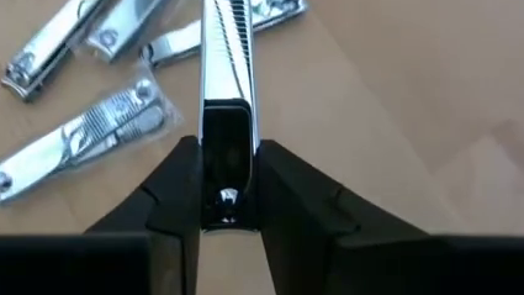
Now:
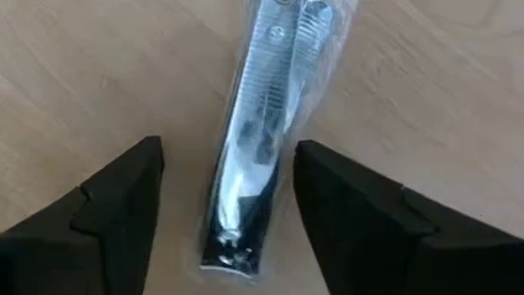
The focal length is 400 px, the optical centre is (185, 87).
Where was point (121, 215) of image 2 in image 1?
on the gripper
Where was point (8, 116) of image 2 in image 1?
hidden
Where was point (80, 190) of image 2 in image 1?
on the gripper
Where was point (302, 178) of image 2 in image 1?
on the gripper
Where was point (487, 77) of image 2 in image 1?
hidden
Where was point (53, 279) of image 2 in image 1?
on the gripper
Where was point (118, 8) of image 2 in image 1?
hidden
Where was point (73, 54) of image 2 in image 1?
hidden
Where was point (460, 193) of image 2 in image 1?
out of view
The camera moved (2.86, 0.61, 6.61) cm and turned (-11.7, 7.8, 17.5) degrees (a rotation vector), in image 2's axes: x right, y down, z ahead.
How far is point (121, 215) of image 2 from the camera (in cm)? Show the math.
In image 1: it moves with the camera, so can't triangulate
Depth ≈ 6.7 cm
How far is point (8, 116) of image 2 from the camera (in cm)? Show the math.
In image 1: hidden, so can't triangulate
Depth ≈ 10.4 cm
